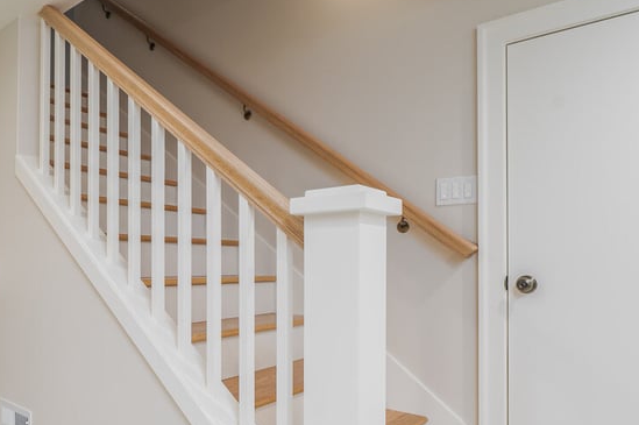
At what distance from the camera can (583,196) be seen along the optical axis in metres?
1.85

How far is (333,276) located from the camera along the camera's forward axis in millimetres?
1019

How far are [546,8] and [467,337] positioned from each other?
1.14 metres

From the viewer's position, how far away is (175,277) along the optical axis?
1.87 m

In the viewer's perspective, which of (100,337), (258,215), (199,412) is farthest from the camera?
(258,215)

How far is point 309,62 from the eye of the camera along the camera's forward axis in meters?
2.42

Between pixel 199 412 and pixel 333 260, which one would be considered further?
pixel 199 412

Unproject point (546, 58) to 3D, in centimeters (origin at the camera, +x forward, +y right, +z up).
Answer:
(193, 71, 49)

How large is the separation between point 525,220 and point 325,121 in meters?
0.90

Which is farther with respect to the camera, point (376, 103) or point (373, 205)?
point (376, 103)

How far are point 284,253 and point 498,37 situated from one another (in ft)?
4.20

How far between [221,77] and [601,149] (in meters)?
1.68

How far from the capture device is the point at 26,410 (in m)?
1.71

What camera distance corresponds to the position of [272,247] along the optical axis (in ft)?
8.19

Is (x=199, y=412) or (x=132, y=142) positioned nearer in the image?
(x=199, y=412)

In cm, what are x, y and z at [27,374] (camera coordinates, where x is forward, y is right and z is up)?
(173, -114, -63)

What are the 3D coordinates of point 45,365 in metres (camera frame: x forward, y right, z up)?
(1.66, -1.01, -0.56)

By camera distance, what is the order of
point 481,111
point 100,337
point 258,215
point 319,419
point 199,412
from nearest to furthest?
point 319,419 < point 199,412 < point 100,337 < point 481,111 < point 258,215

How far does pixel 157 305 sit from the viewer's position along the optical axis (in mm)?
1379

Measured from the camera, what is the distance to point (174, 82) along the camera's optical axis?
9.57ft

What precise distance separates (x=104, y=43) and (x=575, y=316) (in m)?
3.13

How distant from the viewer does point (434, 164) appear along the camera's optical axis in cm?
206

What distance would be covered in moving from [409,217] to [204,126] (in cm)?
132
